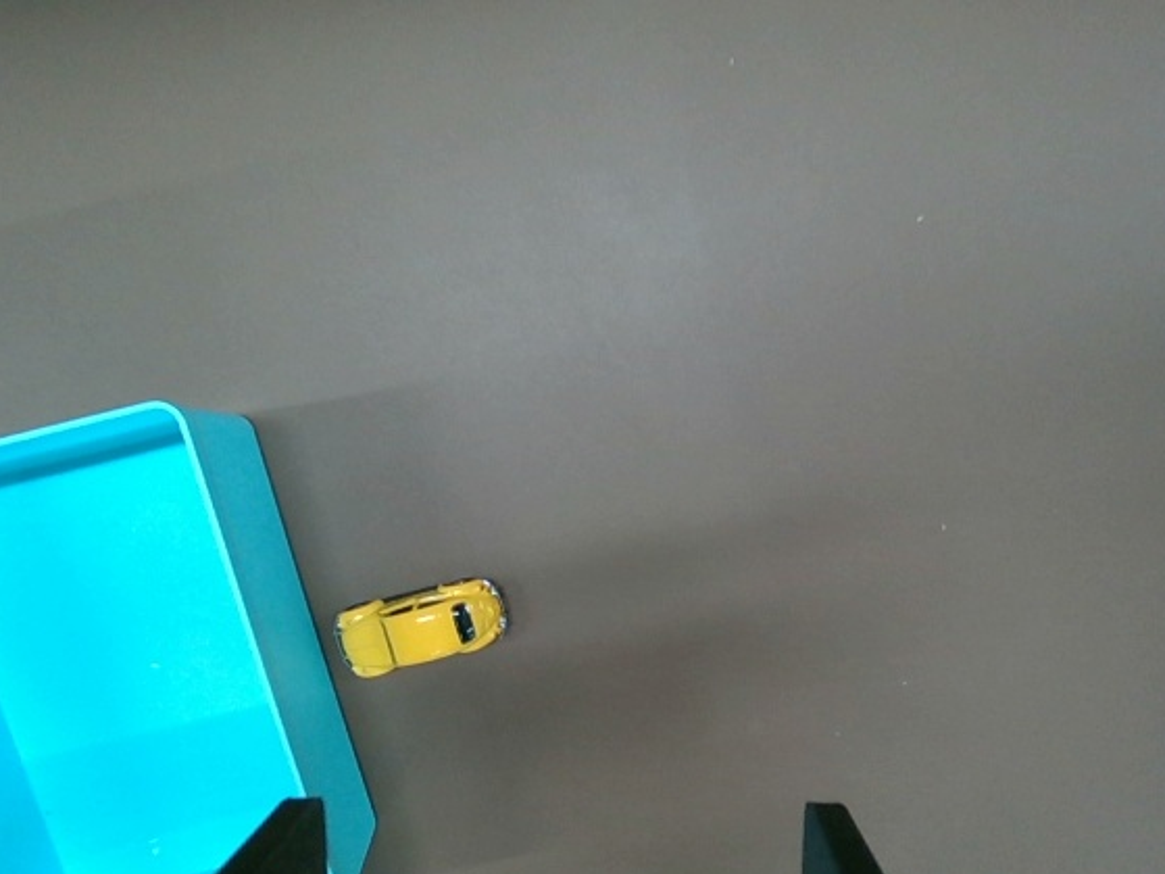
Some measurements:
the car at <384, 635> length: 10.9 centimetres.
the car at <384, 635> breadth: 4.4 centimetres.
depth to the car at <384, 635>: 51.2 centimetres.
